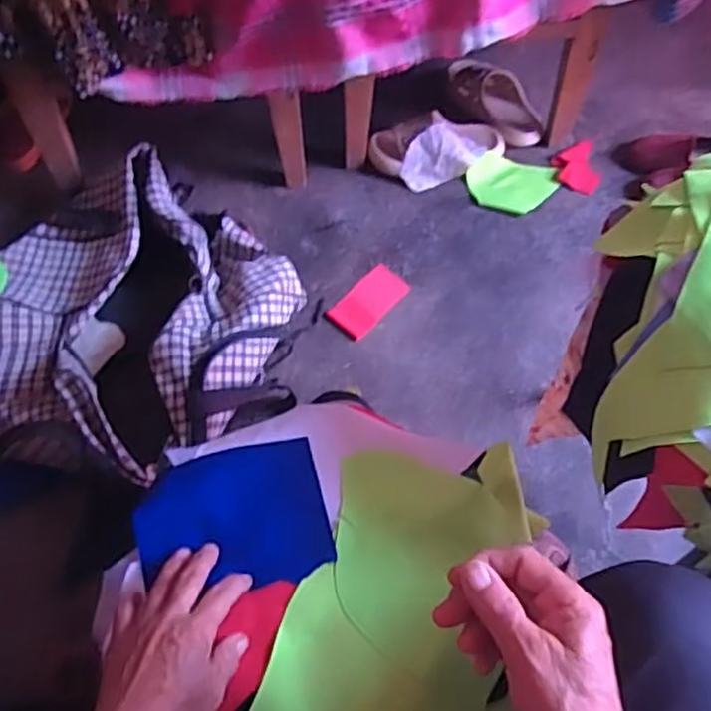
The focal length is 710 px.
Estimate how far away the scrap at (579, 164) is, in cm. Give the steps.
Edge pixels: (572, 145), (589, 195)
True size: about 8.6 cm
Size in pixels = sqrt((589 - 572)^2 + (195 - 145)^2) = 53 px
Distance from the camera = focal length * true size / size in pixels = 710 * 8.6 / 53 = 115.2 cm
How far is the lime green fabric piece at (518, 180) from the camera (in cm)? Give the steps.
Edge pixels: (465, 173), (550, 196)
True size: about 14.3 cm
Size in pixels = sqrt((550 - 465)^2 + (196 - 173)^2) = 88 px
Distance from the camera = focal length * true size / size in pixels = 710 * 14.3 / 88 = 115.4 cm
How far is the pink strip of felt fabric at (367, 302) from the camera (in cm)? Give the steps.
Edge pixels: (340, 329), (396, 274)
True size: about 11.4 cm
Size in pixels = sqrt((396 - 340)^2 + (329 - 274)^2) = 78 px
Distance from the camera = focal length * true size / size in pixels = 710 * 11.4 / 78 = 103.8 cm
